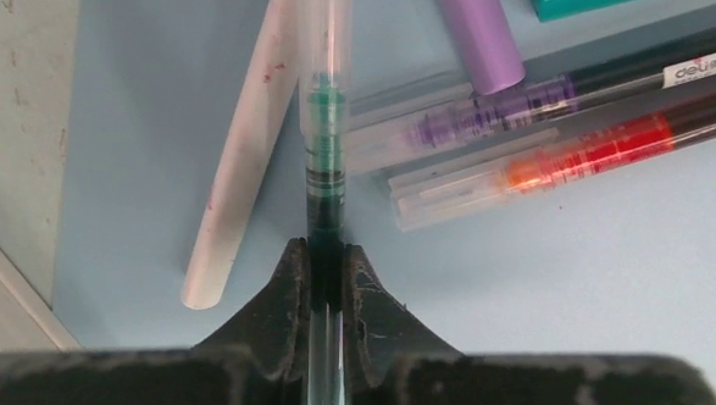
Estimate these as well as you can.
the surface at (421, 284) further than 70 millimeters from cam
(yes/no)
yes
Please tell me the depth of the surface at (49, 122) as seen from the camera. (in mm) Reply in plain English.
155 millimeters from the camera.
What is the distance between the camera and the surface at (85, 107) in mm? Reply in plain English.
That's 151 millimeters.
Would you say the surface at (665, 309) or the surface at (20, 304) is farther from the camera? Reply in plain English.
Looks like the surface at (20, 304).
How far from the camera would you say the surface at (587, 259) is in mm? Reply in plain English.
Somewhere near 139 millimeters.
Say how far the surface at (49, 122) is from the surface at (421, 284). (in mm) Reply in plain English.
The distance is about 122 millimeters.
